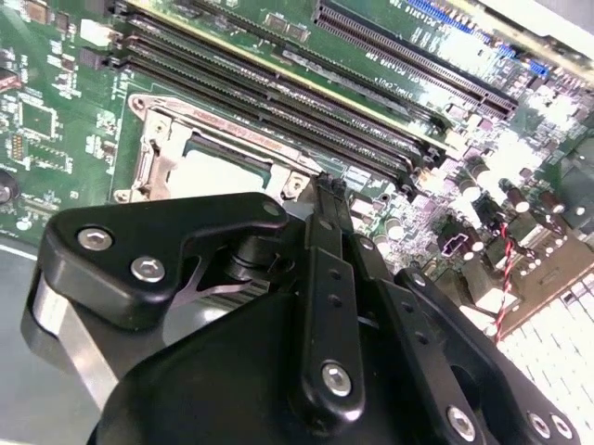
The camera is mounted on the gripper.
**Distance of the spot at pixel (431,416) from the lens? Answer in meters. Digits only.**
0.064

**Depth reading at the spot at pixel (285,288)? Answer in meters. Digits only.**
0.101

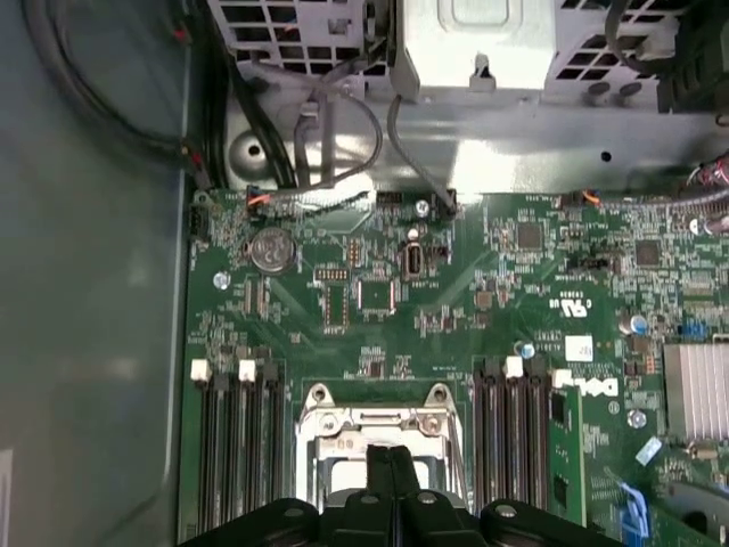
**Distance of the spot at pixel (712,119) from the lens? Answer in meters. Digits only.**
0.239

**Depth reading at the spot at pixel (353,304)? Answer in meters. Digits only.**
0.213

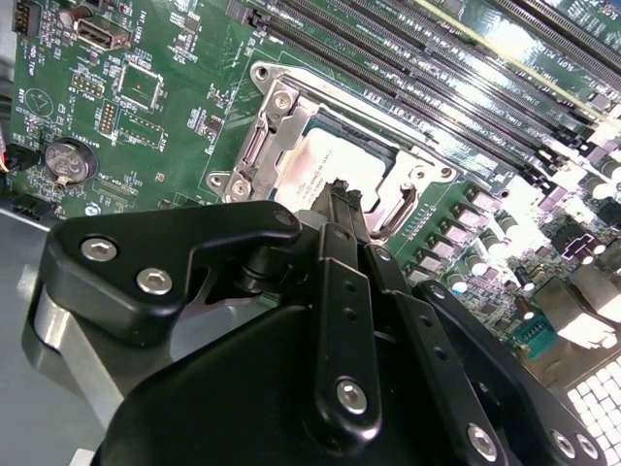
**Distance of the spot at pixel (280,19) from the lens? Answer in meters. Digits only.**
0.146

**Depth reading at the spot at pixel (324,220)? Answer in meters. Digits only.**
0.135

